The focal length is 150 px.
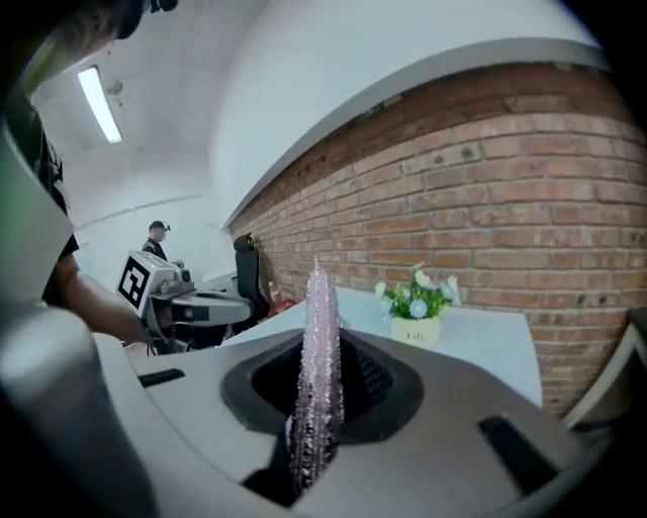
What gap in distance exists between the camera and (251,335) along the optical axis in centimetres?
47.4

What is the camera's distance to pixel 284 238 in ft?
3.42

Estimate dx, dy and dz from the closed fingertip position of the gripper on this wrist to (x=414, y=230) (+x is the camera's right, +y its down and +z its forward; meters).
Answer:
(0.294, -0.137, 0.340)

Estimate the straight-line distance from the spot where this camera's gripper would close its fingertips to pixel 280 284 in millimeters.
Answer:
1273

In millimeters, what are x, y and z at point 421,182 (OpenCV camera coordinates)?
(288, -222, 391)

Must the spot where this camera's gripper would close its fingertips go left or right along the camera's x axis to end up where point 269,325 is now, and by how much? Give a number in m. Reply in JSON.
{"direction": "left", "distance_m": 0.201}

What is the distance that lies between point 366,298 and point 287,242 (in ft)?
2.17

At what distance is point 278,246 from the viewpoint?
3.758 feet

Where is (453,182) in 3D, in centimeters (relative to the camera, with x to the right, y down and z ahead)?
(35.5, -20.4, 32.6)

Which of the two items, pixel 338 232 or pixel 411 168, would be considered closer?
pixel 411 168

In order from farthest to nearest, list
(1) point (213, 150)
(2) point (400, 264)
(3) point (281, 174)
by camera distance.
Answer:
1. (1) point (213, 150)
2. (3) point (281, 174)
3. (2) point (400, 264)

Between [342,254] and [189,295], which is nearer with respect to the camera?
[189,295]

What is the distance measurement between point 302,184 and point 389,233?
0.52 meters

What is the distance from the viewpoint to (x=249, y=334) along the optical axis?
0.48 meters

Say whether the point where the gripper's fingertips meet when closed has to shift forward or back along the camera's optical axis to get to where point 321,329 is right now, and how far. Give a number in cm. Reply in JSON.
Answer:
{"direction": "back", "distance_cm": 3.0}

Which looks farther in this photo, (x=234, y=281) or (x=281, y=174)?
(x=234, y=281)

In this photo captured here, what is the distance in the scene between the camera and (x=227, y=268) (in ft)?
7.03

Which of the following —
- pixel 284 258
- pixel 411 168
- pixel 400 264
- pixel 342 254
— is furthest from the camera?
pixel 284 258

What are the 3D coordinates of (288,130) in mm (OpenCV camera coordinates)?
(-152, -526, 523)

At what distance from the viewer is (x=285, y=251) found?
3.536ft

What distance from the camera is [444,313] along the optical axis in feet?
1.25

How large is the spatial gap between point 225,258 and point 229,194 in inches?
60.12

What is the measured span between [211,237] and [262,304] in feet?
6.34

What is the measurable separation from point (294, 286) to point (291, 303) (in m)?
0.15

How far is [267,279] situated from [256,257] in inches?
13.39

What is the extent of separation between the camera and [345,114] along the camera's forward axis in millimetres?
396

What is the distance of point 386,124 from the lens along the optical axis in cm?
39.5
